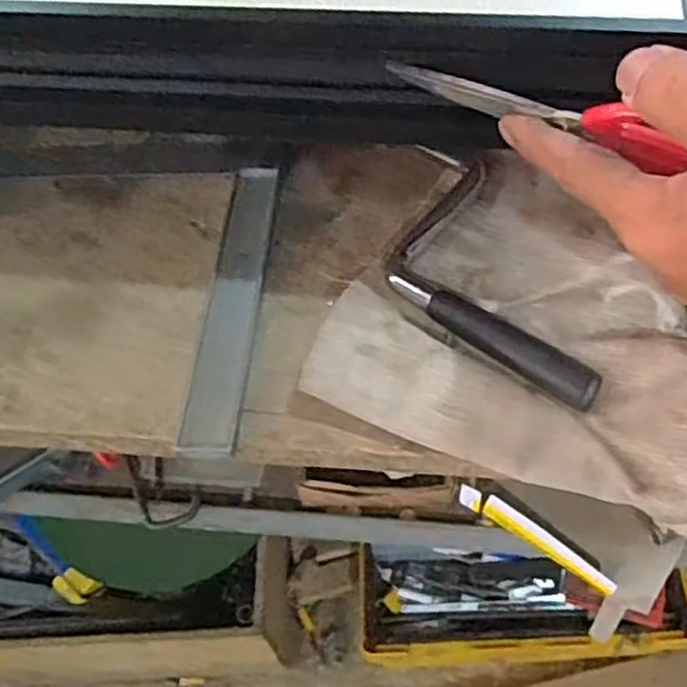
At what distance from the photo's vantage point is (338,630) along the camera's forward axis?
113.0cm

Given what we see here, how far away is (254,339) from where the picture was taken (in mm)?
385

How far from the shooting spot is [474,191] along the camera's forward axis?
0.416 metres

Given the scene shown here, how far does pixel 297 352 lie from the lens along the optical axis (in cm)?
38.3

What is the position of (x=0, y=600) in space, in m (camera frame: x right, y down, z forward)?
(-0.458, 0.343, 1.043)

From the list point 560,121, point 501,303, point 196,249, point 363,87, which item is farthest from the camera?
point 196,249

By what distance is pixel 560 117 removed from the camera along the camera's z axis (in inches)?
11.20

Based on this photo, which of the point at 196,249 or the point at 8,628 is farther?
the point at 8,628

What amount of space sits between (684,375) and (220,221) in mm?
268

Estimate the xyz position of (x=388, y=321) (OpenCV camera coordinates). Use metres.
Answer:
(0.022, -0.010, 0.352)

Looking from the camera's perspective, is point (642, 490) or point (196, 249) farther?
point (196, 249)

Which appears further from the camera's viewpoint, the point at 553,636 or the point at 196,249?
the point at 553,636

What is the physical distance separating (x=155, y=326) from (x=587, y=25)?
25.7cm

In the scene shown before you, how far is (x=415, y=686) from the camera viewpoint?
1082 millimetres

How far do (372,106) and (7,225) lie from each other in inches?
9.53

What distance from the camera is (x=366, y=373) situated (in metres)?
0.342

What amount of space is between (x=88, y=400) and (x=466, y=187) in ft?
0.753

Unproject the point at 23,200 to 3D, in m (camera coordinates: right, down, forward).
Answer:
(-0.195, -0.087, 0.461)

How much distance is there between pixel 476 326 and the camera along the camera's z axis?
353 mm

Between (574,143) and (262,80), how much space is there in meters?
0.154

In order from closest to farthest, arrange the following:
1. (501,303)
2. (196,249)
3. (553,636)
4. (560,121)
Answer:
(560,121) → (501,303) → (196,249) → (553,636)

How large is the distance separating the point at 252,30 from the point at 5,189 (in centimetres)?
23.1

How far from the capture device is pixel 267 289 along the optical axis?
0.404 meters
